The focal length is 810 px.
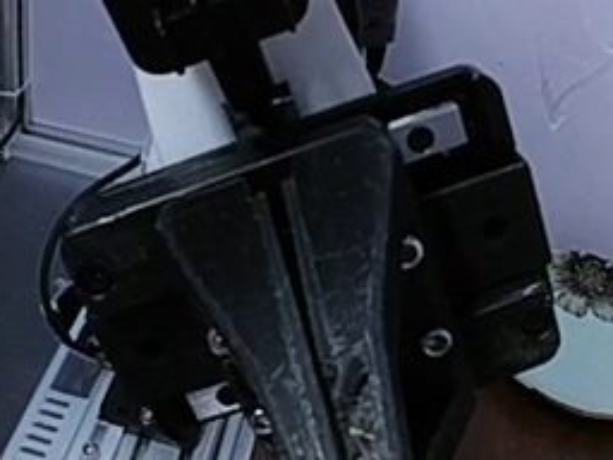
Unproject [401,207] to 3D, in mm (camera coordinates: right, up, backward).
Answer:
(17, 4, -145)

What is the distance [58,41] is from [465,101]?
62.4 cm

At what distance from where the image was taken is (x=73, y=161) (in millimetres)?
748

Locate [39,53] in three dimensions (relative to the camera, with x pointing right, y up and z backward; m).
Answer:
(-0.254, 0.160, -0.728)

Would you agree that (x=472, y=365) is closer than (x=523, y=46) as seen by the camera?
Yes

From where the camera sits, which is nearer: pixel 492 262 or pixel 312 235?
pixel 312 235

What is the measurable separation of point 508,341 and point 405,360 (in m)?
0.031

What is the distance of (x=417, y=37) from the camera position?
66.5 centimetres

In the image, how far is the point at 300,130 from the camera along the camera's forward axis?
0.169 meters

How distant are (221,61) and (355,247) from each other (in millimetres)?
49

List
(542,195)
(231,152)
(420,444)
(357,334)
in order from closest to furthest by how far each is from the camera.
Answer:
(357,334), (420,444), (231,152), (542,195)

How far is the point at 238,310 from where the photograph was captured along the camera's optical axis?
5.10 inches

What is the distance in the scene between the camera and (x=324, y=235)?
0.135m

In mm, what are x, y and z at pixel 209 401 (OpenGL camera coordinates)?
(-23, -40, -190)

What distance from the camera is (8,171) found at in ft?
2.371

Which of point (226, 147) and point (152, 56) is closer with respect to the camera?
point (152, 56)

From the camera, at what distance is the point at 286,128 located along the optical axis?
17.2 centimetres

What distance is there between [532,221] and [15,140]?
2.219ft

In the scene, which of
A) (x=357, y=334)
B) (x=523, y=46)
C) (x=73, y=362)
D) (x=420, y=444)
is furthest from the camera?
(x=523, y=46)

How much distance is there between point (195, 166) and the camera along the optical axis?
170 millimetres

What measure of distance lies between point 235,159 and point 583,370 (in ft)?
1.722

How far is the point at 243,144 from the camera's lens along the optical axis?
0.569ft

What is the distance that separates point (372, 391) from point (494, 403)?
20.02 inches
